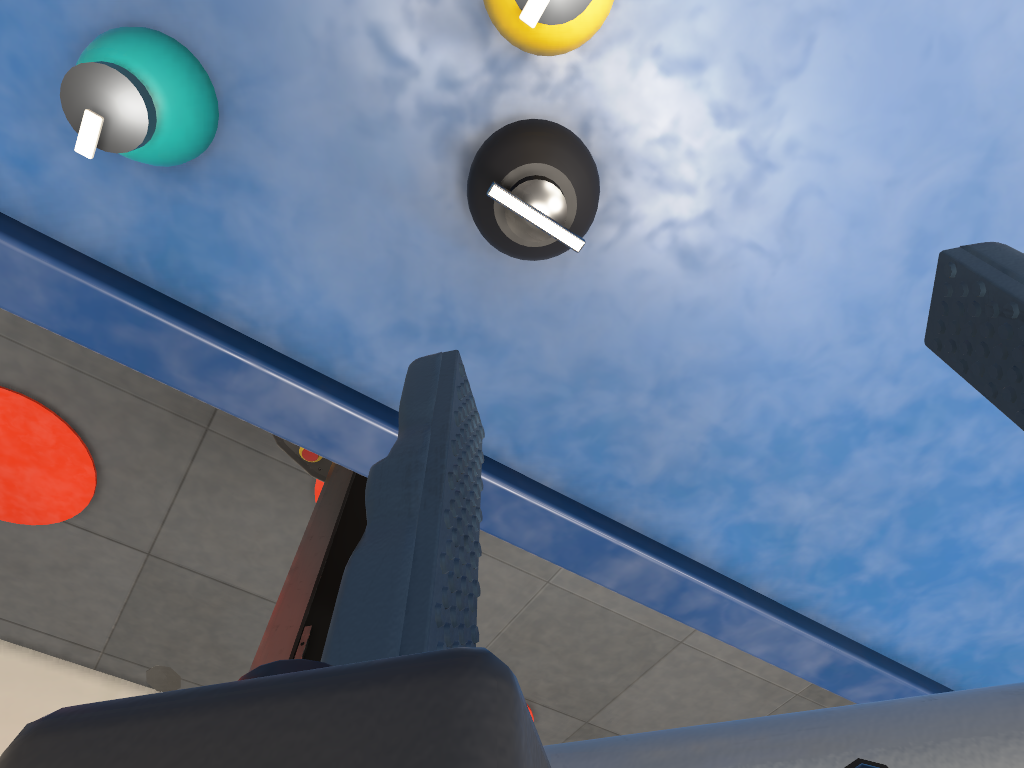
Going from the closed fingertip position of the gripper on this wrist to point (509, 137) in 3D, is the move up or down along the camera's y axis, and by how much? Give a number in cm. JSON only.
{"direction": "up", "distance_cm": 13.0}

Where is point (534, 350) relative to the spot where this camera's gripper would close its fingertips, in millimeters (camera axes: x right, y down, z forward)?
(23, -23, 278)

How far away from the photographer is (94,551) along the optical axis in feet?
5.61

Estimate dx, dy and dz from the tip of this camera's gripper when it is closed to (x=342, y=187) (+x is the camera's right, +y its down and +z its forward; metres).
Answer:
(-0.090, -0.115, 0.223)

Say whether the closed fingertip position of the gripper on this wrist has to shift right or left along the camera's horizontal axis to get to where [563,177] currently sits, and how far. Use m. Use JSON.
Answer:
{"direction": "right", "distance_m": 0.035}

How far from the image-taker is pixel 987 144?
35.0cm

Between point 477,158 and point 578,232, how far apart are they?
68 millimetres

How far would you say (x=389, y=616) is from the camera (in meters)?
0.08

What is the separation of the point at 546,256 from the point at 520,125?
0.07 m

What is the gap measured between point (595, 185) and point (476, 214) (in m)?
0.07

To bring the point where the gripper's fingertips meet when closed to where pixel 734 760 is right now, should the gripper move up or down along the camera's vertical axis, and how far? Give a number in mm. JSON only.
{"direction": "down", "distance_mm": 27}

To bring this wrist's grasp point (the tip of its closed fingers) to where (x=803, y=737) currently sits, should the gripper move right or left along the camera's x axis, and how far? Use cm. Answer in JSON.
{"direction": "right", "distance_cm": 3.0}

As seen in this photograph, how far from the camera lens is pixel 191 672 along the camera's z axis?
6.492 ft

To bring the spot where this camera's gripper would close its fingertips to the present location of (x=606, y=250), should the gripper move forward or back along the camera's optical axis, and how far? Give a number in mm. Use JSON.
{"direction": "forward", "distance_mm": 243}

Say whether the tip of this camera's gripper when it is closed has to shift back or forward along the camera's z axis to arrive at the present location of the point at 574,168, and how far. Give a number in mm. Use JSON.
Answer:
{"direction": "forward", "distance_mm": 185}

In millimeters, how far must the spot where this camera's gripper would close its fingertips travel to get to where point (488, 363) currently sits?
283

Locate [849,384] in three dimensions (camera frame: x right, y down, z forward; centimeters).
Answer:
(23.4, 0.0, 42.9)

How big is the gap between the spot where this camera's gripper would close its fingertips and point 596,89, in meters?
0.26

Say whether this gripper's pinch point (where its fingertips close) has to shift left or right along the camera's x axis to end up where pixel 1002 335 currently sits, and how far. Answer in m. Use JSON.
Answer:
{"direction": "right", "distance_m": 0.093}

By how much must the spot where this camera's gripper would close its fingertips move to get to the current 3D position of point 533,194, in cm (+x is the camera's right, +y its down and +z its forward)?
(1.9, -9.6, 17.2)
